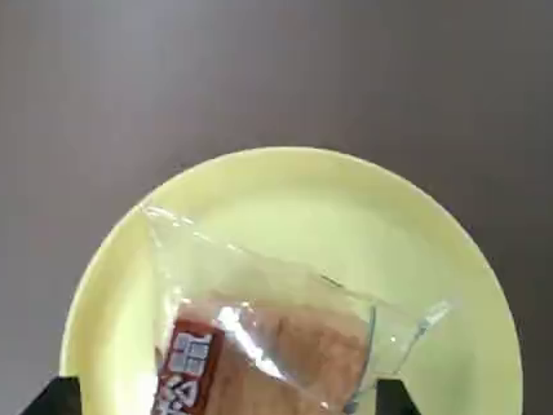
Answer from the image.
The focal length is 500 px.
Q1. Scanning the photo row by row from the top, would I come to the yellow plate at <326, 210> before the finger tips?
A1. Yes.

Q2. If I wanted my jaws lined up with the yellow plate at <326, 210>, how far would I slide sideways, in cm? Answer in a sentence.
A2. Measured left/right from the fingertips, the yellow plate at <326, 210> sits 3.7 centimetres to the right.

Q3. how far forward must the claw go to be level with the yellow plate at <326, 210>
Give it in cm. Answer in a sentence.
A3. Only counting the approach direction, the yellow plate at <326, 210> is forward of the fingertip plane by 7.6 centimetres.

